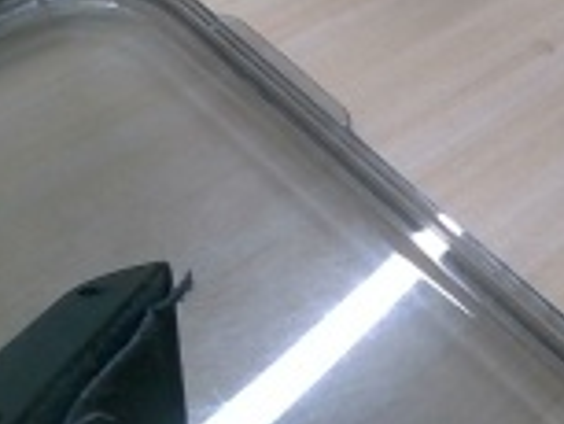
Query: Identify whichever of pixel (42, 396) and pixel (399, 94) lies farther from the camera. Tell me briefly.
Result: Probably pixel (399, 94).
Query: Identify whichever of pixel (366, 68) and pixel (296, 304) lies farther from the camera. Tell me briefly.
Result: Probably pixel (366, 68).
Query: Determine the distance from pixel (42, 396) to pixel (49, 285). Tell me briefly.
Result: ~82 mm
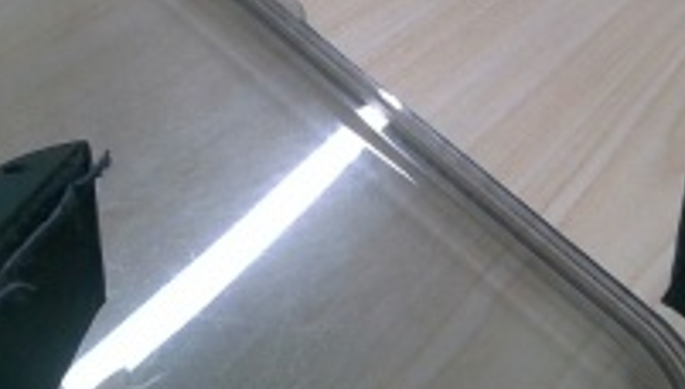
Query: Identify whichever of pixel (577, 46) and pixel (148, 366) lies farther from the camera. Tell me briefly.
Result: Probably pixel (577, 46).
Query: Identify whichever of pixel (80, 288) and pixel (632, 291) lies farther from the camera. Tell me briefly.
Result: Probably pixel (632, 291).
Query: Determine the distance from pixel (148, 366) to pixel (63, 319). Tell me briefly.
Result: ~53 mm
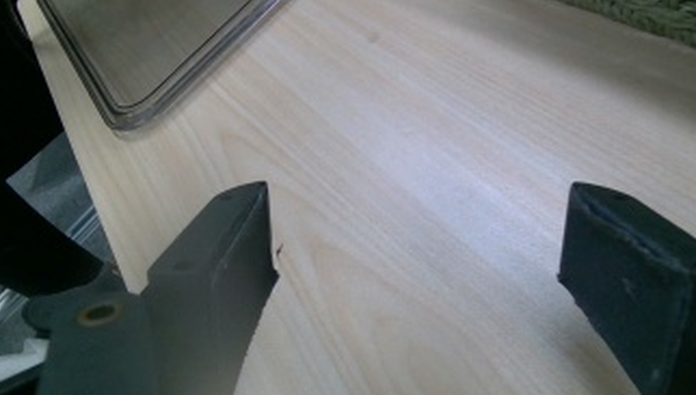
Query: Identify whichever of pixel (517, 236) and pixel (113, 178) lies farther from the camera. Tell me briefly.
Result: Probably pixel (113, 178).
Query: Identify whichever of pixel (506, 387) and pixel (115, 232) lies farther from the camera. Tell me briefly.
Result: Probably pixel (115, 232).
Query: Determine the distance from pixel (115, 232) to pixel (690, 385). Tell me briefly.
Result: ~222 mm
